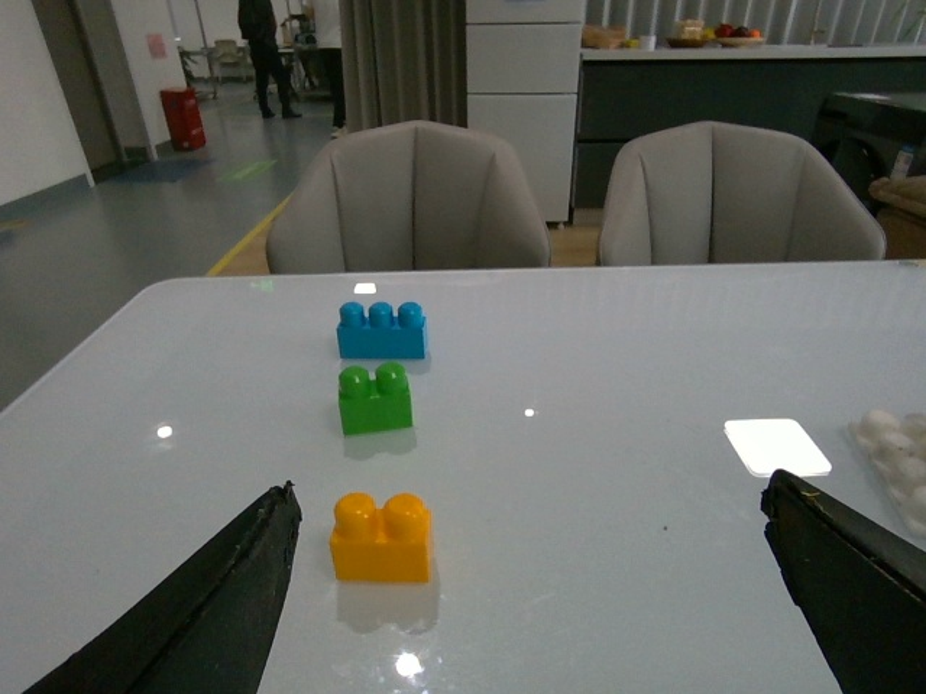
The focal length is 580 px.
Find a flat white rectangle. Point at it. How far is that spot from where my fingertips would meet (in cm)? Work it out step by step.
Where the fingertips would meet: pixel (513, 477), depth ≈ 10.2 cm
Flat white rectangle: pixel (777, 447), depth ≈ 49.8 cm
Ahead = object depth − fingertip depth = 49.8 − 10.2 = 39.6 cm
Right of the fingertips ≈ 26.5 cm
Down from the fingertips ≈ 5.8 cm
Distance = √(ahead² + right² + down²) = √(39.6² + 26.5² + 5.8²) = 48.0 cm
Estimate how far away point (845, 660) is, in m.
0.08
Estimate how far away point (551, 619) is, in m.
0.36
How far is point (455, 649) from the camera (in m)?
0.34
